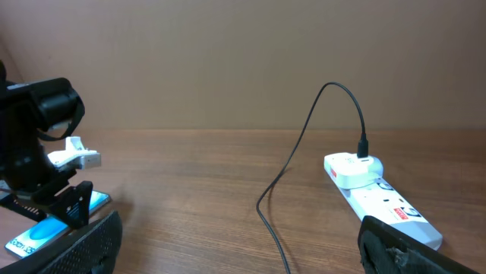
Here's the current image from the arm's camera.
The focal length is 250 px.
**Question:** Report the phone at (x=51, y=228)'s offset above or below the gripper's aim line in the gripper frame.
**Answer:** 221 mm down

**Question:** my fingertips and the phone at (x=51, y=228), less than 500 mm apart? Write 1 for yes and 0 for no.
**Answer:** 1

